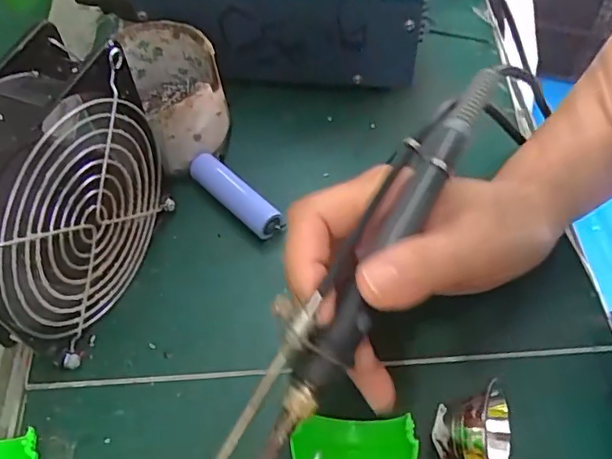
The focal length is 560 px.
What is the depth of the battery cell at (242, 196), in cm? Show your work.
Edge pixels: (194, 158), (276, 231)
Physical size ≈ 6.4 cm
Apparent size = √((276 - 194)² + (231 - 158)²) = 110 px
Depth = focal length · physical size / apparent size = 560 · 6.4 / 110 = 32.6 cm
